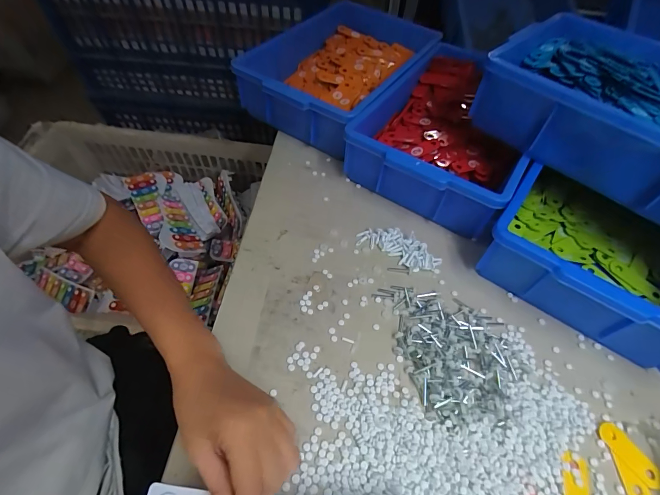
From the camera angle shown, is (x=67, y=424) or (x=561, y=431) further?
(x=561, y=431)

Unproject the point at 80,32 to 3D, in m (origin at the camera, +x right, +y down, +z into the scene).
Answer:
(-0.730, -0.631, 0.988)

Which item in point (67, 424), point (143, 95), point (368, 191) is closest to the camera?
point (67, 424)

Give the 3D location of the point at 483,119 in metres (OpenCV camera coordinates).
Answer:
(0.221, -0.183, 0.485)

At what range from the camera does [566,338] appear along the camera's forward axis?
0.418m

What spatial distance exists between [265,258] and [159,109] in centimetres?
100.2

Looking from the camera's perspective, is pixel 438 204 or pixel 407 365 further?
pixel 438 204

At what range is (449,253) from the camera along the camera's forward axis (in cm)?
48.1

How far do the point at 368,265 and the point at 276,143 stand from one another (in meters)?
0.298

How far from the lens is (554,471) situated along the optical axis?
0.334 m

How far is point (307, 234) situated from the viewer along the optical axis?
492mm

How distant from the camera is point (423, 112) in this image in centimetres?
58.8

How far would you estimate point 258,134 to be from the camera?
3.809 ft

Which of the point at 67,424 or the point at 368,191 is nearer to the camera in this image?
the point at 67,424

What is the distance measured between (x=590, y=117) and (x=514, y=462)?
0.377 meters

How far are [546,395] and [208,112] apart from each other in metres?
1.188

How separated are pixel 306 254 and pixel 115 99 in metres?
1.111

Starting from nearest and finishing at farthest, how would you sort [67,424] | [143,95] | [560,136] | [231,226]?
[67,424]
[560,136]
[231,226]
[143,95]

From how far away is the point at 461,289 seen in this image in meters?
0.450

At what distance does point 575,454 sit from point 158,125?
54.93 inches

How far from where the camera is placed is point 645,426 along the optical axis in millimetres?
361

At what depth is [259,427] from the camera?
0.873ft

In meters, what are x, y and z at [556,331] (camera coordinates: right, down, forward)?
(0.285, 0.106, 0.424)
